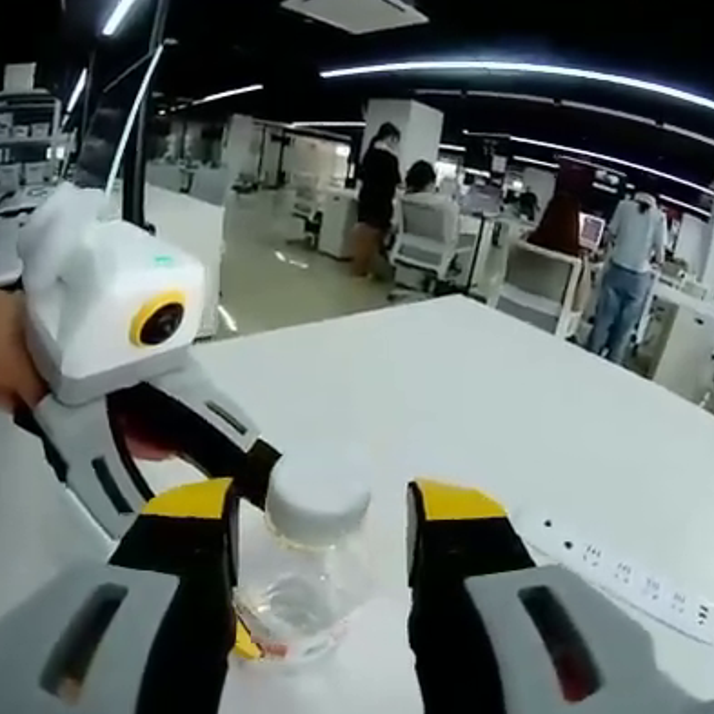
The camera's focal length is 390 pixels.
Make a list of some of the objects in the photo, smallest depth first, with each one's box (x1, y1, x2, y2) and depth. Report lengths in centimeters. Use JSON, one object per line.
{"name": "white office chair", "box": [491, 240, 583, 338], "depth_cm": 178.4}
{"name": "computer monitor", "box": [580, 213, 607, 251], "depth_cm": 250.2}
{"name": "white office chair", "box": [391, 194, 476, 302], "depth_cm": 273.0}
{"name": "white office chair", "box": [291, 174, 320, 223], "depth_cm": 470.0}

